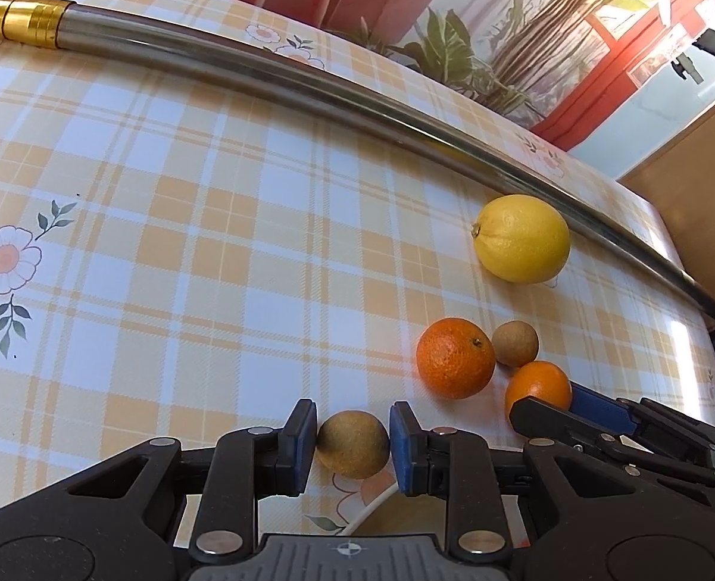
The distance from the camera to pixel (631, 140) comes out to 34.8 inches.
The depth of pixel (181, 33) is 8.0 inches.
The estimated depth of pixel (394, 69) from the camera is 13.7 inches.
The distance between the lens and pixel (611, 36) is 21.1 inches.
The camera sees pixel (659, 303) at a depth of 15.7 inches.
A straight line from pixel (236, 122) to pixel (659, 303) would be 17.3 inches long.
The photo places pixel (38, 96) at a depth of 6.7 inches.
